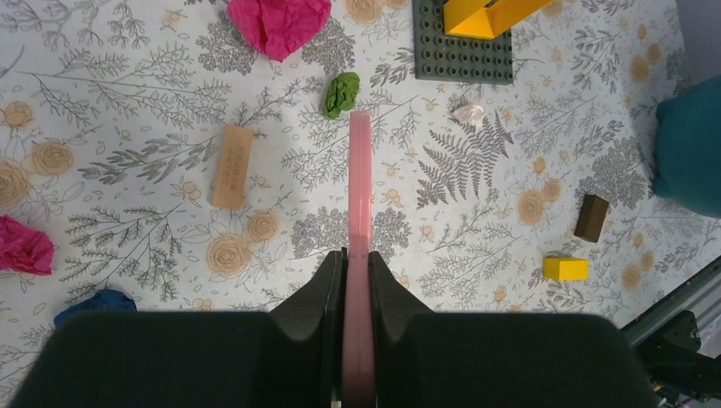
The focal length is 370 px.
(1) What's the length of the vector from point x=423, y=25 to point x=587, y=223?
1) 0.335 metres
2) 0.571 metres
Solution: 1
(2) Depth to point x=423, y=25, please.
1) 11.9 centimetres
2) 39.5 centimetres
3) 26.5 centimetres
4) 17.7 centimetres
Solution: 2
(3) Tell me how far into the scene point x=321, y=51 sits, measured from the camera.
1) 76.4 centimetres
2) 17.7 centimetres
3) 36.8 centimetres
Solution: 3
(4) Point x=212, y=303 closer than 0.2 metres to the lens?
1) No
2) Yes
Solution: 1
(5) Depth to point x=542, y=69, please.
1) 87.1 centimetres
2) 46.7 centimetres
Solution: 2
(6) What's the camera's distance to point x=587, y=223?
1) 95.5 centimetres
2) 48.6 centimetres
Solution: 2
